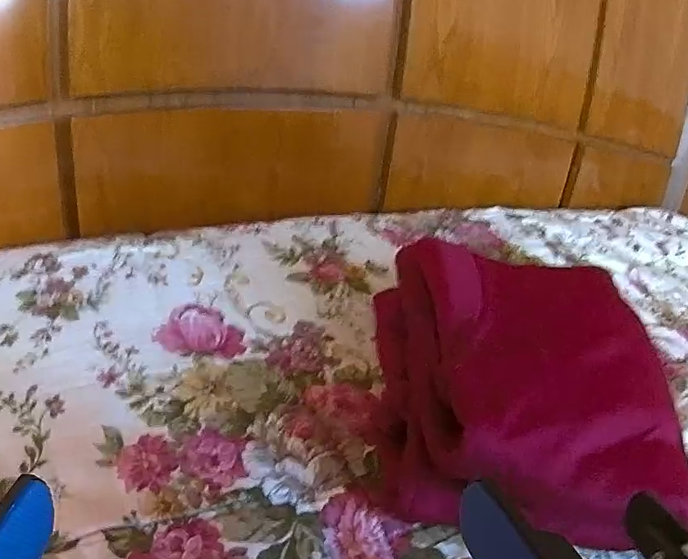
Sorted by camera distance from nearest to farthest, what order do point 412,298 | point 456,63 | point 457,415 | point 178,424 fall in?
point 457,415
point 178,424
point 412,298
point 456,63

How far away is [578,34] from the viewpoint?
67.8 cm

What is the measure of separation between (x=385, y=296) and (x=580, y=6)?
2.036 feet

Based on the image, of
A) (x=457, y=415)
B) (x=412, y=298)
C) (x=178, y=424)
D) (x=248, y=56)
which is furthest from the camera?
(x=248, y=56)

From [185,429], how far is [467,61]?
1.918 ft

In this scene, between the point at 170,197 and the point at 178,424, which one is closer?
the point at 178,424

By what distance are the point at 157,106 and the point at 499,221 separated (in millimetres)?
450

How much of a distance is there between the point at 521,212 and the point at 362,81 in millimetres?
302

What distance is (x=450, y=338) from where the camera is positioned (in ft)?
0.95

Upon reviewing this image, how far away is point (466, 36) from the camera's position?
607 mm

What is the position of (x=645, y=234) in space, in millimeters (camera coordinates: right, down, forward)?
(521, -91, 756)

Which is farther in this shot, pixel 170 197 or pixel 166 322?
pixel 170 197

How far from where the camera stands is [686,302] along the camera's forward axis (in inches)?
23.95

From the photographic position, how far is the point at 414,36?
1.901 feet

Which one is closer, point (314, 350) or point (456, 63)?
point (314, 350)

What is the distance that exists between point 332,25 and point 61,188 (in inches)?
13.99

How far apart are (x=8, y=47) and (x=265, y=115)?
29.4cm

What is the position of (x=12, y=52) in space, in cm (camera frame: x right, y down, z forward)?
(-31.8, -24.6, 39.5)

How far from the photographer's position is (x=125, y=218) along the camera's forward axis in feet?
1.76

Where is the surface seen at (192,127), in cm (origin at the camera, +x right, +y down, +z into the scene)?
(-16.1, -17.1, 52.4)

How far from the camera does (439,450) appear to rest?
0.21 metres

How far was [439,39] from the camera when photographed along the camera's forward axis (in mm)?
595

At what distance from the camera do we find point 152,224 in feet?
1.82
